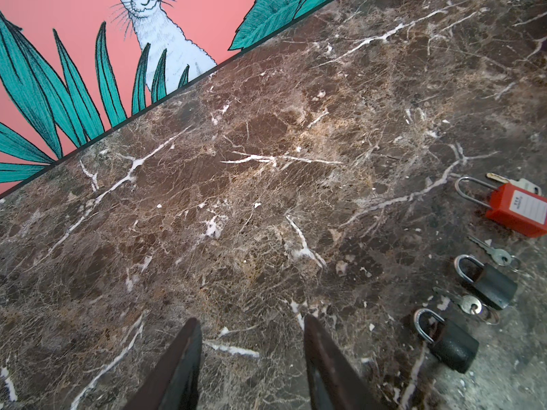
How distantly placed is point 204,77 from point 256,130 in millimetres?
155

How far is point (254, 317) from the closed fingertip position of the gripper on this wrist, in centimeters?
17.0

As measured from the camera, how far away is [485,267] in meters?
0.261

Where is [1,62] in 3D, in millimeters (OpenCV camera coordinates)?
(-343, -168, 249)

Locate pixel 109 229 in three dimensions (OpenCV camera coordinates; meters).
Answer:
(-0.224, 0.031, 0.292)

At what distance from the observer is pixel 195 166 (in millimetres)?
329

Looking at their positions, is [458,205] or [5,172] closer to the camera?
[458,205]

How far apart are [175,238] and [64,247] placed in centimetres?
15.3

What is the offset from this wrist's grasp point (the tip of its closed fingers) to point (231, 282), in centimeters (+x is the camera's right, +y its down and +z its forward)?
(-3.9, 3.6, 17.1)

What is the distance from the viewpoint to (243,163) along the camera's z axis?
33.0 cm

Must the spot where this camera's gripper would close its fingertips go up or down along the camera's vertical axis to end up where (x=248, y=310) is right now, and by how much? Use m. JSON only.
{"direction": "down", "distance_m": 0.060}

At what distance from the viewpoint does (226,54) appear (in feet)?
1.479

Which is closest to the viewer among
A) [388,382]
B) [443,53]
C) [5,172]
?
[388,382]

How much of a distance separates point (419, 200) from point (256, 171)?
20.8 centimetres

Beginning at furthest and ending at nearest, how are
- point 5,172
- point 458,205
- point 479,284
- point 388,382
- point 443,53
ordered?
point 443,53, point 5,172, point 458,205, point 479,284, point 388,382

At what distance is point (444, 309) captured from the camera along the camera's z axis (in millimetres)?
256

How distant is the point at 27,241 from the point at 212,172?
271mm

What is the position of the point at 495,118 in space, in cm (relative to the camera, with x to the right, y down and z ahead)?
(30.4, -11.3, 35.0)

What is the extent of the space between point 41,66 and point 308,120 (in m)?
0.382

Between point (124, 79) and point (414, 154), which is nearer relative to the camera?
point (414, 154)

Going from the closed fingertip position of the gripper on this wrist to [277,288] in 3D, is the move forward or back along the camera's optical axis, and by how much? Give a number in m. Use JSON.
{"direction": "forward", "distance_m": 0.168}

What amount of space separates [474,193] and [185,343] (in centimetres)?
36.0

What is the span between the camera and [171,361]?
68 millimetres

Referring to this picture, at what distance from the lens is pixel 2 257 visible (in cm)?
27.7

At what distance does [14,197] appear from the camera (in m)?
0.312

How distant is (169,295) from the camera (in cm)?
26.0

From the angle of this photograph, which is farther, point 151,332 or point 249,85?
point 249,85
